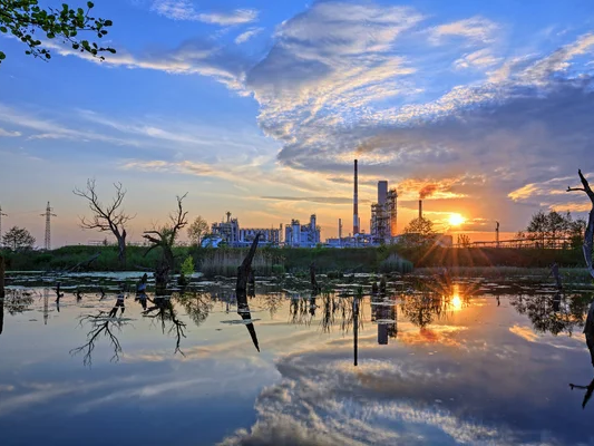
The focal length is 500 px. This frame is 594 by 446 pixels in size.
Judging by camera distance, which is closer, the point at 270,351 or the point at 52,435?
the point at 52,435

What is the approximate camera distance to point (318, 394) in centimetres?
769

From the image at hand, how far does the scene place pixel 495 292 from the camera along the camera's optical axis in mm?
25561

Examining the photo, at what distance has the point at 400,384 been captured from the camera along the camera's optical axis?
27.1ft

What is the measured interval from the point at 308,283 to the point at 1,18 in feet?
77.9

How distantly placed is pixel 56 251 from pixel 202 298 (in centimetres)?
4354

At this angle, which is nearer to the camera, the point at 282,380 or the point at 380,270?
the point at 282,380

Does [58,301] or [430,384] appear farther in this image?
[58,301]

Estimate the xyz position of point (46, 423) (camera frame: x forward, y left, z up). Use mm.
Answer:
(6467, 3263, -2604)

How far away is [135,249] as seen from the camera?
58641 millimetres

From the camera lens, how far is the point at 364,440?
19.3 feet

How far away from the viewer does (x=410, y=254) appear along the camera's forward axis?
56469mm

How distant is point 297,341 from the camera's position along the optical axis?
39.0ft

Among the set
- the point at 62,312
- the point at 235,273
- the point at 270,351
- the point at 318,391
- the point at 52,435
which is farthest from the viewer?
the point at 235,273

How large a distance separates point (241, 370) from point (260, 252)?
35469 millimetres

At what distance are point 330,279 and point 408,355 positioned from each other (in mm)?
24157

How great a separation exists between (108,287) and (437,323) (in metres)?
19.4

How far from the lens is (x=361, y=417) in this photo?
21.8 ft

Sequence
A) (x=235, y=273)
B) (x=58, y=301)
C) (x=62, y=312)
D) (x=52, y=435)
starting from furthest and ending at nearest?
1. (x=235, y=273)
2. (x=58, y=301)
3. (x=62, y=312)
4. (x=52, y=435)

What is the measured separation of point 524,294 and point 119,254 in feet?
122

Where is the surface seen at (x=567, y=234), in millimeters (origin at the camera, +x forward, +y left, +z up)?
(69172, -36847, -1610)

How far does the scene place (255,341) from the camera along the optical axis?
11856mm

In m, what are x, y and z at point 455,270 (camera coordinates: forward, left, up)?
(47.42, -14.83, -4.45)
